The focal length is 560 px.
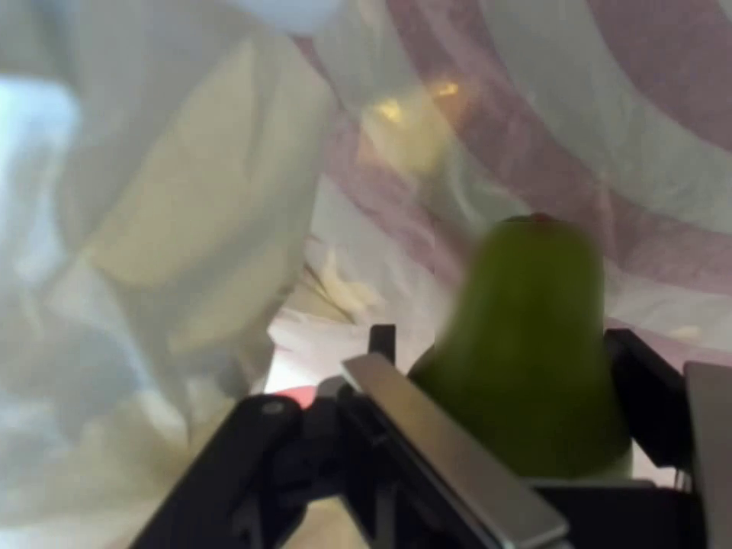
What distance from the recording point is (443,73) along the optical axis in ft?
0.429

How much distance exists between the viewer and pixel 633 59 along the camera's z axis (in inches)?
4.59

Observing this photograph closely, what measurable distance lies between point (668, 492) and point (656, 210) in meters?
0.075

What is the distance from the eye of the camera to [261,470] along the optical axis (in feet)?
0.308

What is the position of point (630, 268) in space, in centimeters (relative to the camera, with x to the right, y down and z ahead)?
(7.4, -0.2, 15.3)

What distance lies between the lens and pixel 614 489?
9.0 cm

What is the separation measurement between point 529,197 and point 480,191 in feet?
0.043

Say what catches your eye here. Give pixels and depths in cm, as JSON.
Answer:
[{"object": "striped bag", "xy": [703, 206], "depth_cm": 13.4}]

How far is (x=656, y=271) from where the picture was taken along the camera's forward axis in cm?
15.0

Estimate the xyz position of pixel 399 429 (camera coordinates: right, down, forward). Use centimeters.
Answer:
(0.6, 2.7, 9.8)

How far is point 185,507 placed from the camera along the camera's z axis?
8.3 cm

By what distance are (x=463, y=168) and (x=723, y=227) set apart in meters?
0.067

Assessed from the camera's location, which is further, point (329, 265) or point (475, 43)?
point (329, 265)

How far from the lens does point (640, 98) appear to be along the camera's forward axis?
0.122m

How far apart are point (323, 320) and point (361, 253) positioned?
0.135 ft

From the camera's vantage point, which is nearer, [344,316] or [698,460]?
[698,460]

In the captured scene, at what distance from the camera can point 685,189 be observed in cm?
13.3

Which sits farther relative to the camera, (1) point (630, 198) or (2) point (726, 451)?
(1) point (630, 198)
